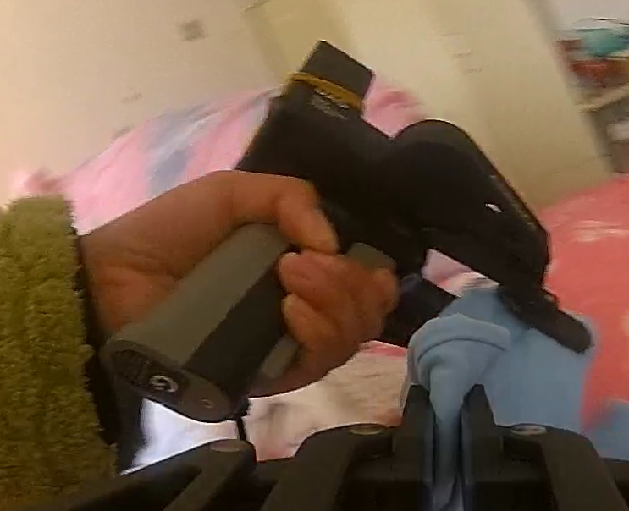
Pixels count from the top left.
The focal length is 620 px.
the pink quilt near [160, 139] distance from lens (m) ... 1.2
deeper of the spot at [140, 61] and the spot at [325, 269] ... spot at [140, 61]
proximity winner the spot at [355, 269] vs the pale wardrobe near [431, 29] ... spot at [355, 269]
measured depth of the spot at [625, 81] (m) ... 2.0
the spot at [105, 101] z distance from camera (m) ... 1.8
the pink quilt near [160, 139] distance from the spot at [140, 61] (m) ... 1.0
